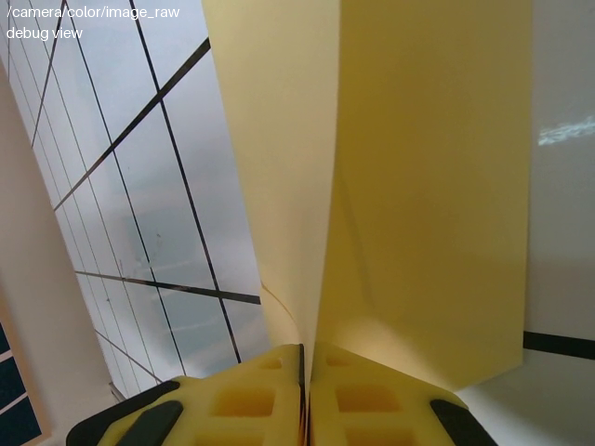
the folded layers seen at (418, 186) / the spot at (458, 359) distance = 0.043 meters
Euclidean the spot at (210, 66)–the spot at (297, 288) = 0.087 meters
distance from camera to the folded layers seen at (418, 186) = 0.082 meters
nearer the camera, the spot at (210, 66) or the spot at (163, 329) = The spot at (210, 66)
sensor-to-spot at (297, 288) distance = 0.129 meters
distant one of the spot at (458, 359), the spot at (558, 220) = The spot at (458, 359)
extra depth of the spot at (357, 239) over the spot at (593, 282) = 0.036 meters
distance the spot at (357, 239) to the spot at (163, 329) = 0.232 meters
